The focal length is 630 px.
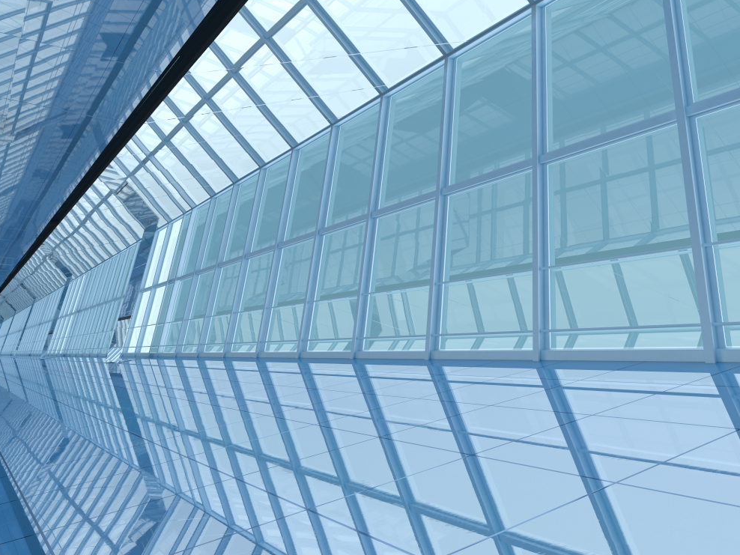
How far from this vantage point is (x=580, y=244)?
5291cm

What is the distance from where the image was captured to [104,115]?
821cm

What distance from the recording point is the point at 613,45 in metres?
55.0

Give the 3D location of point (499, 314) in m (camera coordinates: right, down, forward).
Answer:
(9.21, 2.45, 47.81)

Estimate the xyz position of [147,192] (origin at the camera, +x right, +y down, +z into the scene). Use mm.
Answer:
(-5291, -1951, 15207)

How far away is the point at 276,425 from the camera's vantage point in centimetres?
578

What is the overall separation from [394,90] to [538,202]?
4616 millimetres

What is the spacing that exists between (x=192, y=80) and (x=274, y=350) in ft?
90.3

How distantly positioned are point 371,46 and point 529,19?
51.2 m

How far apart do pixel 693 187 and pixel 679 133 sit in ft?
1.88

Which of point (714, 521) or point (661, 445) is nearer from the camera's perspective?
point (714, 521)

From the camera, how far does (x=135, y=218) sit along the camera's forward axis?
64.5ft

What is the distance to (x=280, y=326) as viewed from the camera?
113ft

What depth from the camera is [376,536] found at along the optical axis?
293 centimetres

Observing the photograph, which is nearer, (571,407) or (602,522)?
(602,522)

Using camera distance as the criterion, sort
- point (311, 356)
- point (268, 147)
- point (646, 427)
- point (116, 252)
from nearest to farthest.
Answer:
point (646, 427) → point (311, 356) → point (268, 147) → point (116, 252)

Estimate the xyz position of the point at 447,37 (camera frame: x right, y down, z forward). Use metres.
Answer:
(1.14, -3.39, 8.74)

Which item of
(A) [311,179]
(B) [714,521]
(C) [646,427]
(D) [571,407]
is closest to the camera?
(B) [714,521]

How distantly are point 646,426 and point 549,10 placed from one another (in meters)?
57.3

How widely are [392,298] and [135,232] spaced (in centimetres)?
1968

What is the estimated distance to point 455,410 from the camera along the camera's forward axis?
17.4 ft

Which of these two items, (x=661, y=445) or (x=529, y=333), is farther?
(x=529, y=333)

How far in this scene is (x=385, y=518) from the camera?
10.2ft
